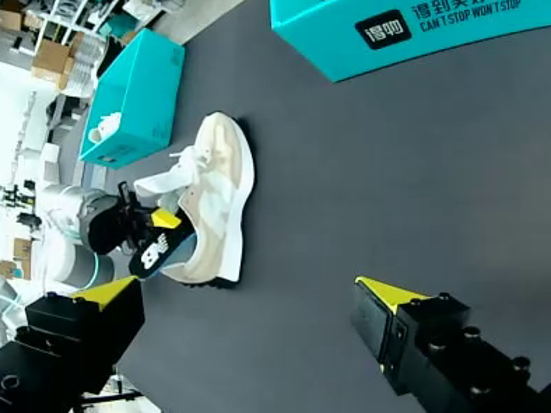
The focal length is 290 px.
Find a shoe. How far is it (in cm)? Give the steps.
Pixel: (209, 184)
Edges: (186, 148), (227, 280)
Size in pixels = sqrt((227 - 186)^2 + (280 - 148)^2) = 138 px
True size ≈ 21.6 cm
Distance from the camera = focal length * true size / size in pixels = 290 * 21.6 / 138 = 45.4 cm
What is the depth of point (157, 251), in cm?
41.0
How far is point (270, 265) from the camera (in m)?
0.411
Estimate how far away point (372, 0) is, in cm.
24.0
